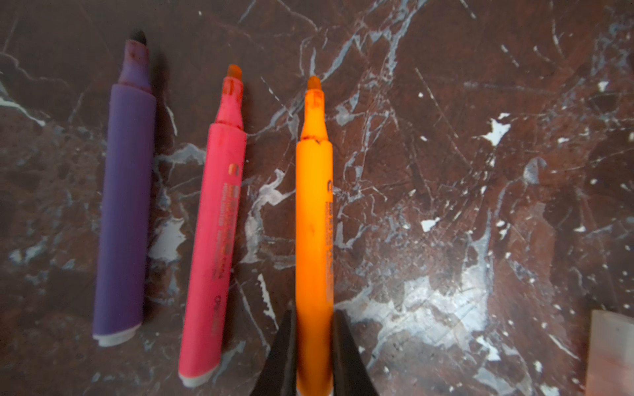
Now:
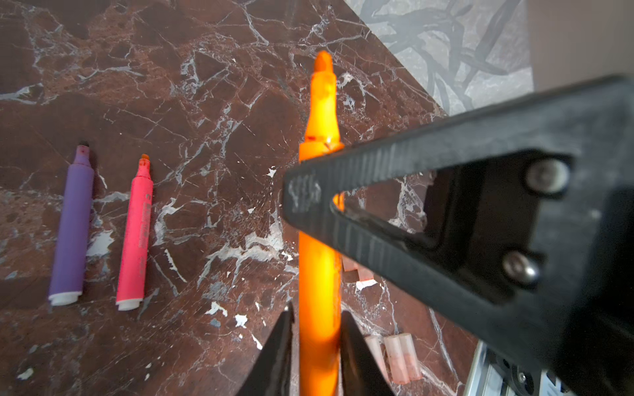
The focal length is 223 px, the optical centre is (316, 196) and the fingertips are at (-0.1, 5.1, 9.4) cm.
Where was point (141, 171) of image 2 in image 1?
[225, 108]
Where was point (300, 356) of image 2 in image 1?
out of view
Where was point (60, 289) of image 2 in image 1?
[103, 327]
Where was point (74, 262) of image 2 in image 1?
[124, 280]
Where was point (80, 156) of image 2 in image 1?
[128, 67]
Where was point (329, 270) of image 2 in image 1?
out of view
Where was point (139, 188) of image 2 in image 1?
[218, 151]
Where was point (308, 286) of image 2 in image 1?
out of view
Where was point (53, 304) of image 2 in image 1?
[101, 345]
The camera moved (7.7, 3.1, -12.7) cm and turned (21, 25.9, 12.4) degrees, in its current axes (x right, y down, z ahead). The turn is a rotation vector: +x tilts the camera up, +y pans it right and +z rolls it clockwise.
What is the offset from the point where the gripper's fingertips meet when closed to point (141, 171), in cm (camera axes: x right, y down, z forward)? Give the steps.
Match in image 1: (225, 108)
Lens distortion: small
With the camera's turn undone = (225, 108) rotated by (-21, -25.9, -12.4) degrees = (66, 220)
Disparity in x = 66 - 141 = -75 px
Pixels from centre = 66 - 316 = -250 px
Depth = (focal length × move right - pixels from centre × move ahead) / disparity = (223 × 7.7 - (-250) × (-12.7)) / (-75) = (1717.1 - 3175) / (-75) = -1457.9 / (-75) = 19.4 cm
Right of the camera = (x - centre x) × depth / focal length = (141 - 316) × 19.4 / 223 = -15.2 cm
Down from the camera = (y - centre y) × depth / focal length = (171 - 196) × 19.4 / 223 = -2.2 cm
From the fingertips = (right, down, depth) - fingertips = (-15.2, -2.2, 19.4) - (-0.1, 5.1, 9.4) = (-15.1, -7.3, 10.0) cm
Between the fingers? no
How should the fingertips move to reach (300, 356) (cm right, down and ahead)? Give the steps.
Match in image 1: out of view, so can't triangulate
Depth by eye ≈ 8.7 cm
Right of the camera ≈ -0.6 cm
Down from the camera ≈ 5.8 cm
From the fingertips = (right, down, depth) - fingertips = (-0.6, 5.8, 8.7) - (-0.1, 5.1, 9.4) = (-0.5, 0.7, -0.7) cm
Between the fingers? yes
